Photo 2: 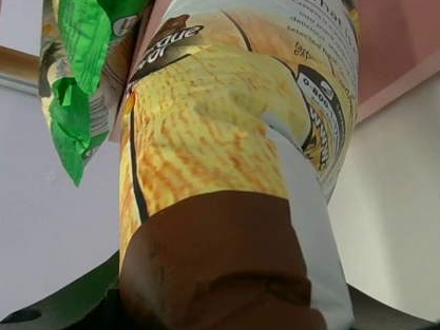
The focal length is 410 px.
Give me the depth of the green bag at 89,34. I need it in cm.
25.5 cm
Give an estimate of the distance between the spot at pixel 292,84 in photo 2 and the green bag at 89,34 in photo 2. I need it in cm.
18.1 cm
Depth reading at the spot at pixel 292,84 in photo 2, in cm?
11.6 cm
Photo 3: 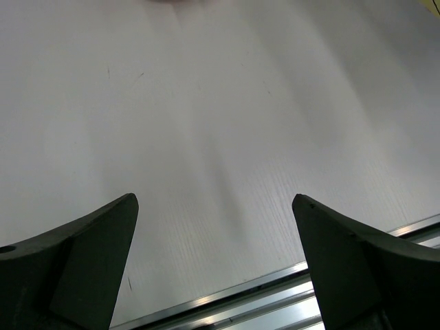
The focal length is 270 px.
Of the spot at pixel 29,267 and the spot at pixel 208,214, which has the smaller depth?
the spot at pixel 29,267
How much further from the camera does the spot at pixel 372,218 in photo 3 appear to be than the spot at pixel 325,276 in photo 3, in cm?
21.4 cm
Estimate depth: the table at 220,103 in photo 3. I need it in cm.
35.2 cm
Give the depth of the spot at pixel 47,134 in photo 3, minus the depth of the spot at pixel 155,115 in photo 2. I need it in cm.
25.7 cm
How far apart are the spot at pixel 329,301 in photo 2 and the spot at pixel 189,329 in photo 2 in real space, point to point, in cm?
2.7 cm
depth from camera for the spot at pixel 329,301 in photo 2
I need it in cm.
7.5 cm
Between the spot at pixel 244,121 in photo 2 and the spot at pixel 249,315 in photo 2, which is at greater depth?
the spot at pixel 244,121 in photo 2
